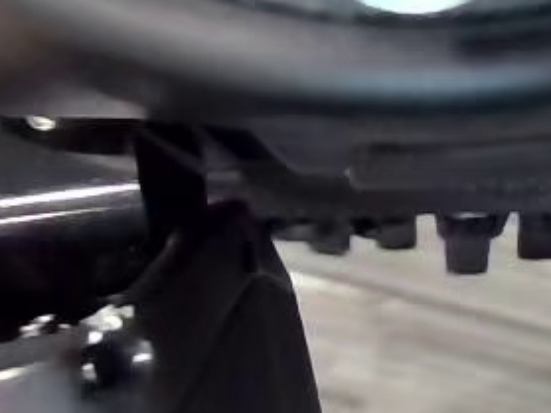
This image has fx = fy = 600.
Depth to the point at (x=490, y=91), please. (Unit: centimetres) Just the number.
5.2
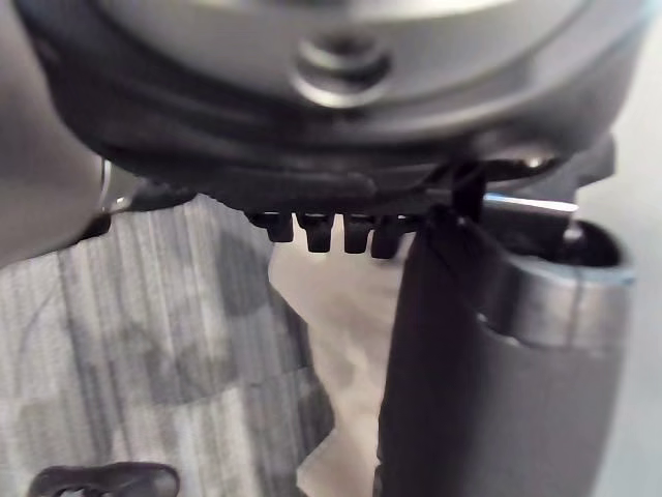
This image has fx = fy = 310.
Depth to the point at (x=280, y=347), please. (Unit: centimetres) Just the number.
62.6
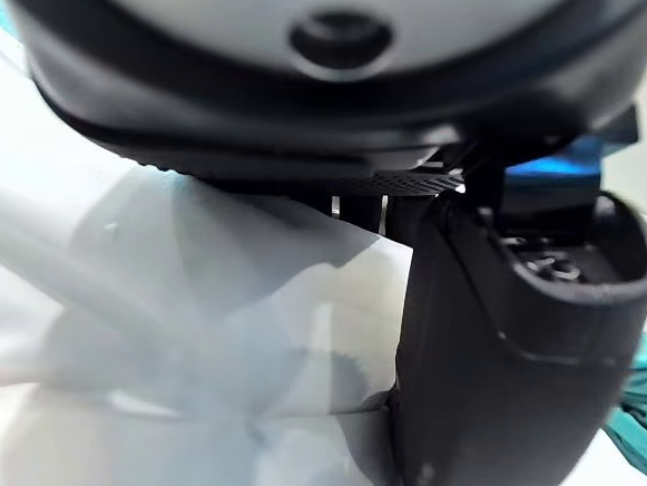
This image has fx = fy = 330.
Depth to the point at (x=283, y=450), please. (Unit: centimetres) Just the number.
10.2
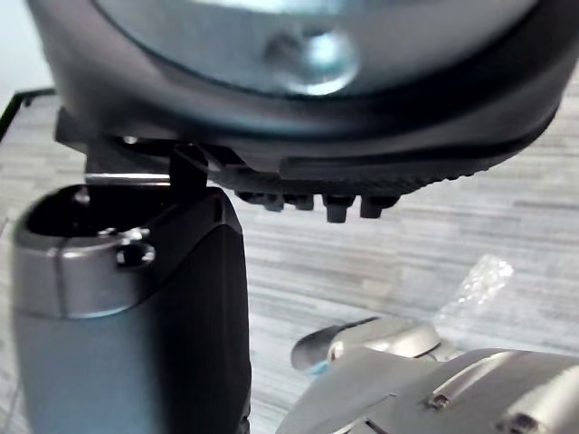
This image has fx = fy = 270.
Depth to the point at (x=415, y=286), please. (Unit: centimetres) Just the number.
55.6
